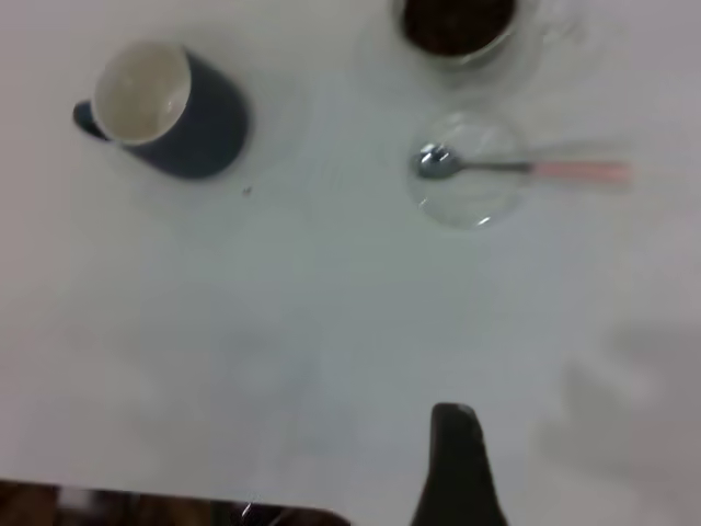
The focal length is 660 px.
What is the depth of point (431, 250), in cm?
48.3
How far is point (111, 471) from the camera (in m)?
0.54
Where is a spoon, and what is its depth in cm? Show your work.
Position in the image: (436, 161)
Edges: (414, 161), (628, 164)
Size in pixels = sqrt((628 - 414)^2 + (164 - 161)^2) = 214 px
Actual size: about 14.6 cm
Depth = focal length * actual size / size in pixels = 660 * 14.6 / 214 = 45.0 cm
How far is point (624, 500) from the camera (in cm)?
42.4
